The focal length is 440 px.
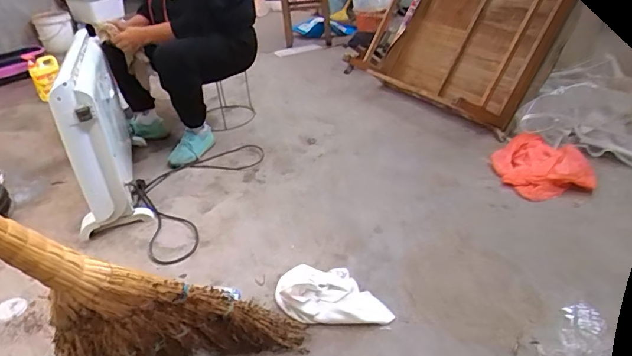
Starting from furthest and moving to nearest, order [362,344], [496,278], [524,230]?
[524,230], [496,278], [362,344]

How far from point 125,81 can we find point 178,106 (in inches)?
14.29

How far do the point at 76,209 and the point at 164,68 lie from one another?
24.35 inches

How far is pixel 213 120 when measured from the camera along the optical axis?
2139 mm

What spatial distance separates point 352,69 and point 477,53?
77.4cm

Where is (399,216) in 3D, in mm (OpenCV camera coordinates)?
(250, 114, 1326)

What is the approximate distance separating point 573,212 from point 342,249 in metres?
0.68

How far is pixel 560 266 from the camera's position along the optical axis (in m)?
1.13

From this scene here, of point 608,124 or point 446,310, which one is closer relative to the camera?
point 446,310

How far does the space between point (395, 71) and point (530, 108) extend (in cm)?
99.2

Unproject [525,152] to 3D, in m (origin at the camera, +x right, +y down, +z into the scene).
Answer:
(0.709, -0.087, 1.500)

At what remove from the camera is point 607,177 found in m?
1.41

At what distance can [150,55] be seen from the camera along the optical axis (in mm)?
1720

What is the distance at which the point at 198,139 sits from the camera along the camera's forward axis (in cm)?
181.8

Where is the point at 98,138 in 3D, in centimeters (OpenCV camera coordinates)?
(-61.7, -11.3, 125.5)

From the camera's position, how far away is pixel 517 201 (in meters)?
1.39

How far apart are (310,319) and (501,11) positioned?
4.673 ft

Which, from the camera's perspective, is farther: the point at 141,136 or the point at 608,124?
the point at 141,136

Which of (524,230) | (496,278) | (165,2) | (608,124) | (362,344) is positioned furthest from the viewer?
(165,2)

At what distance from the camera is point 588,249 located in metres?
1.16

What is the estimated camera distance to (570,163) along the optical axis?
139.5 centimetres

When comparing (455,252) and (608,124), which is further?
(608,124)

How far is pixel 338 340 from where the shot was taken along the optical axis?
0.99 metres
